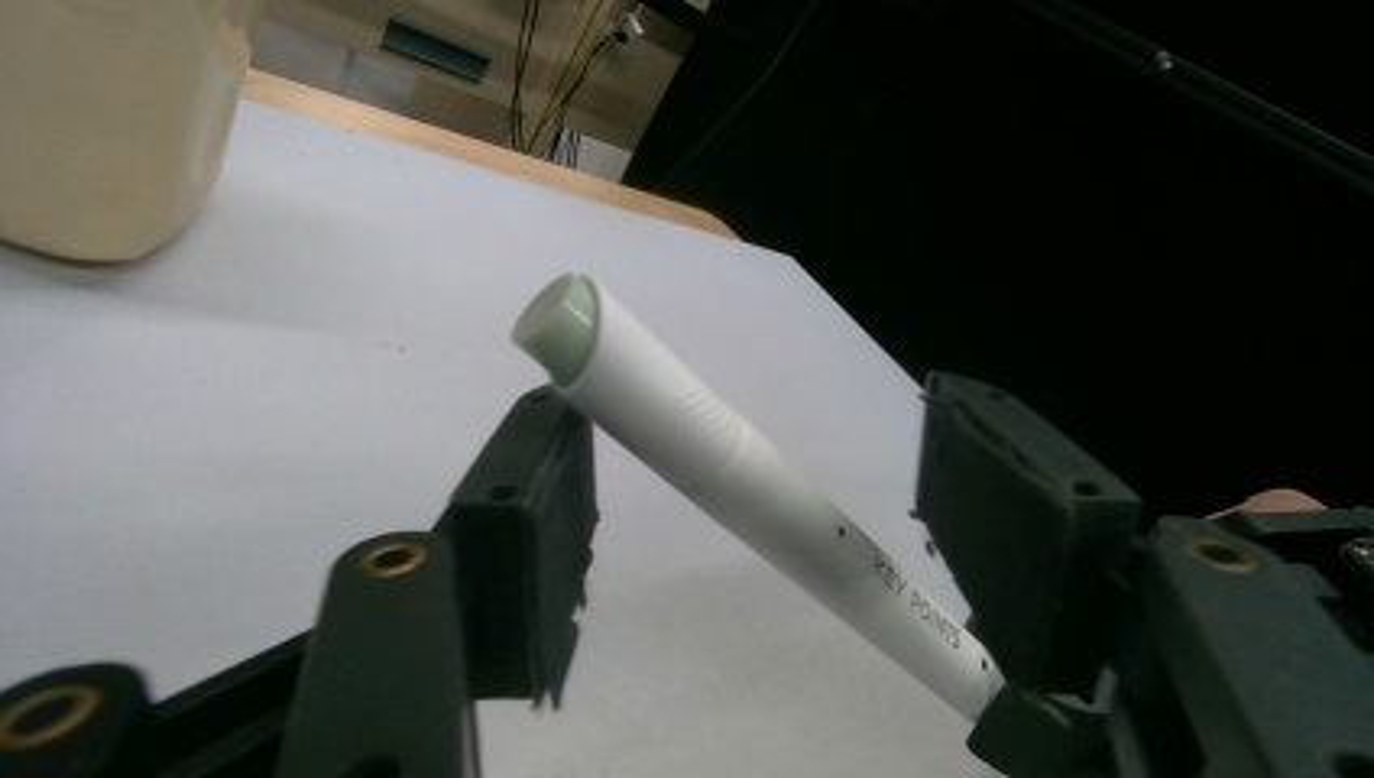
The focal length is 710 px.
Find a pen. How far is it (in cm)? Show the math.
Pixel: (698, 432)
Edges: (732, 533), (794, 466)
Size in pixels = √((794 − 732)² + (533 − 466)²) = 91 px
Physical size ≈ 1.2 cm
Distance from the camera = focal length × physical size ÷ size in pixels = 710 × 1.2 ÷ 91 = 9.4 cm
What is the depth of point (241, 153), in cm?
29.6
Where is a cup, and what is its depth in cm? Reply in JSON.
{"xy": [115, 111], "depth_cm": 17.6}
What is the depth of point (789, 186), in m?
1.647
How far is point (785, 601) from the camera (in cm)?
26.4
